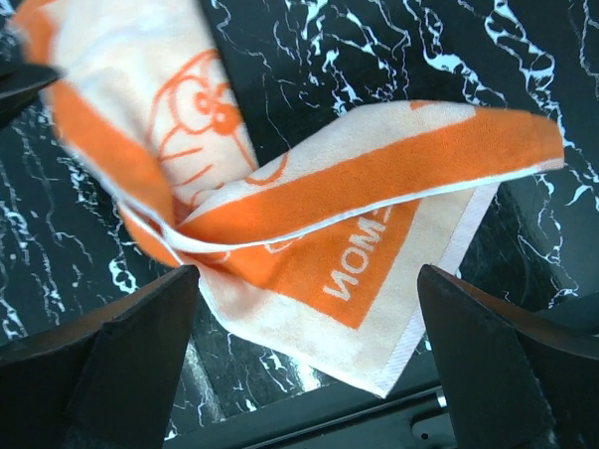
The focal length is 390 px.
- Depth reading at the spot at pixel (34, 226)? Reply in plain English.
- Estimated at 451 millimeters.
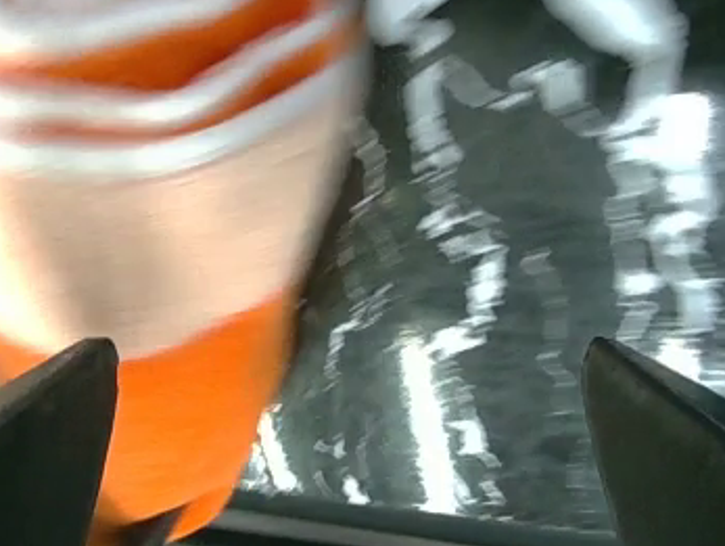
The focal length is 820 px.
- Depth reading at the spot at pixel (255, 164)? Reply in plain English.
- Estimated at 157 millimeters.
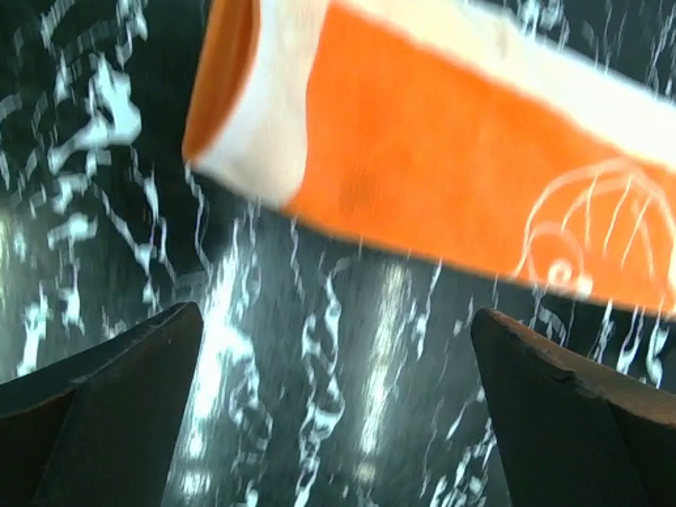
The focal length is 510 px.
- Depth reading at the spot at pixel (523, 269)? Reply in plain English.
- Estimated at 356 millimeters.
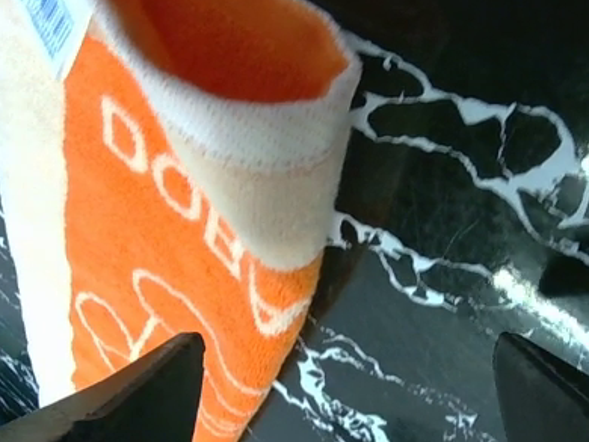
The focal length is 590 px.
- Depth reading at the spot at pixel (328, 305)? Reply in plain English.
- Estimated at 207 millimeters.
